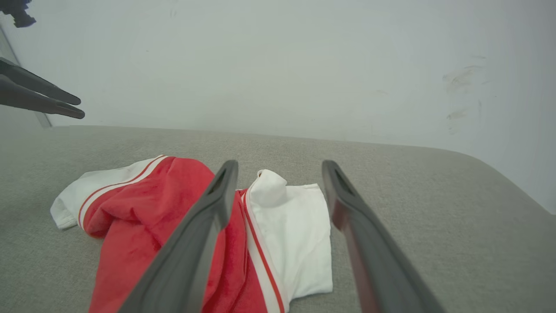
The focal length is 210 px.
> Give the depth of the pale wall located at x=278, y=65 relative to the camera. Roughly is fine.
Approximately 56 cm.
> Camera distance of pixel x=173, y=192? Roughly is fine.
About 21 cm.
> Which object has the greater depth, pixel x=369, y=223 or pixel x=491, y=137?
Looks like pixel x=491, y=137.
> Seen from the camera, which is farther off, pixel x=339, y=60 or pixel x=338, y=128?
Pixel x=338, y=128 sits farther back.
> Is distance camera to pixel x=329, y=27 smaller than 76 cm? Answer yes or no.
Yes
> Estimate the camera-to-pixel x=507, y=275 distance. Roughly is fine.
Close to 19 cm.
